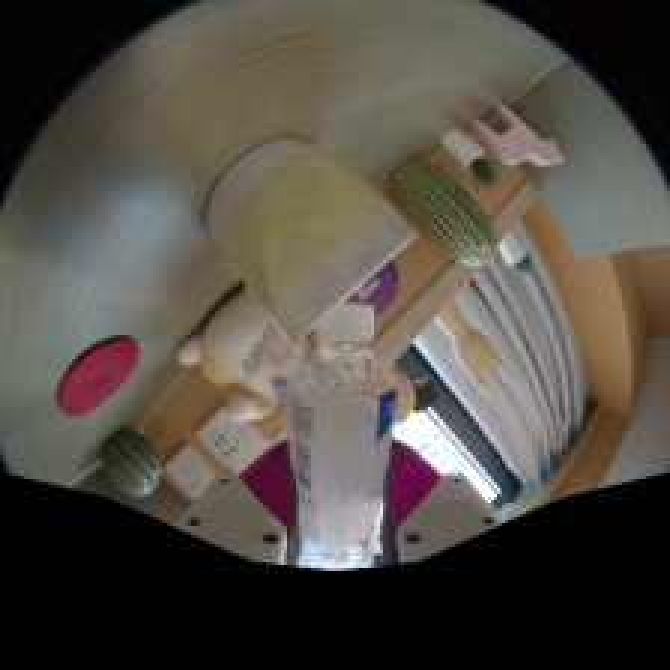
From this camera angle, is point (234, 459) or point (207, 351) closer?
point (207, 351)

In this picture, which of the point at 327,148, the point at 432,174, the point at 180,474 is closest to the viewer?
the point at 327,148

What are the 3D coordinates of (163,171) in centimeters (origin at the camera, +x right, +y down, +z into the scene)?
(-6.3, -5.9, 6.5)

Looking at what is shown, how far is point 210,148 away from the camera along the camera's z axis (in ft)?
0.243

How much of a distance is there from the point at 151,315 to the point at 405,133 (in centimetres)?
27.5

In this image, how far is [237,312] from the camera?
0.809 ft

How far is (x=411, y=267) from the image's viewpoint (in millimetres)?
375

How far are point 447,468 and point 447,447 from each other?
5.03 inches

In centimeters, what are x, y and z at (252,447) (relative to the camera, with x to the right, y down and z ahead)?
(-12.7, 17.3, 35.9)

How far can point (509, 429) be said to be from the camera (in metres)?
0.807

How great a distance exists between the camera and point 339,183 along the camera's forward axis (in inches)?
4.05

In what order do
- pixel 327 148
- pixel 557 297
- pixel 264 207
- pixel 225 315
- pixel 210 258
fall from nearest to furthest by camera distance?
pixel 264 207 < pixel 327 148 < pixel 210 258 < pixel 225 315 < pixel 557 297

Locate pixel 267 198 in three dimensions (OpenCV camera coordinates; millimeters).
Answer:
(-29, -57, 98)

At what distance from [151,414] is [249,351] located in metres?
0.271

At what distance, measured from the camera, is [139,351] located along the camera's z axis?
0.168m

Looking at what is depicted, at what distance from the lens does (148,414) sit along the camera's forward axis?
1.075ft

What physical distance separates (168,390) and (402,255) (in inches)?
16.46

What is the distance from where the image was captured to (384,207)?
0.108 m

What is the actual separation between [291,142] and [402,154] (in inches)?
8.54

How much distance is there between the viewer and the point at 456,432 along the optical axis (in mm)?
945

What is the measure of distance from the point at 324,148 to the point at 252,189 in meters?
0.076

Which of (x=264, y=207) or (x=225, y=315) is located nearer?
(x=264, y=207)

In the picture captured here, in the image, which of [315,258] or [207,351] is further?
[207,351]
